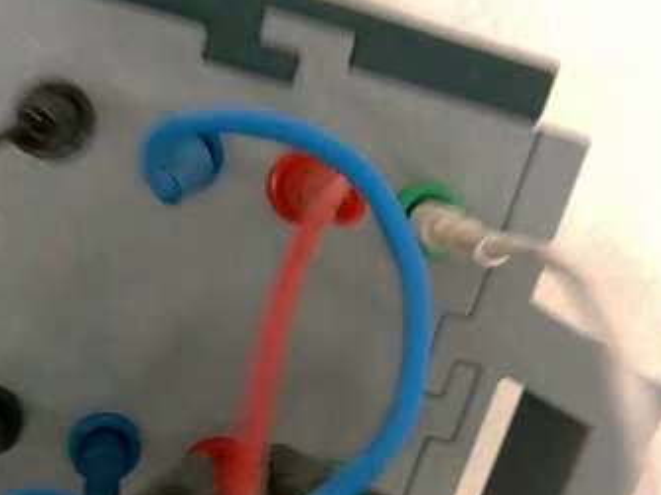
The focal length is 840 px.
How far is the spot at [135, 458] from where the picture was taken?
The depth of the spot at [135, 458] is 0.154 m.
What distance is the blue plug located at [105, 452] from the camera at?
Along the camera's viewing axis, the blue plug located at [105, 452] is 0.151 m out.
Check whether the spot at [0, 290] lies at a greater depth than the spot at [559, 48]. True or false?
False.
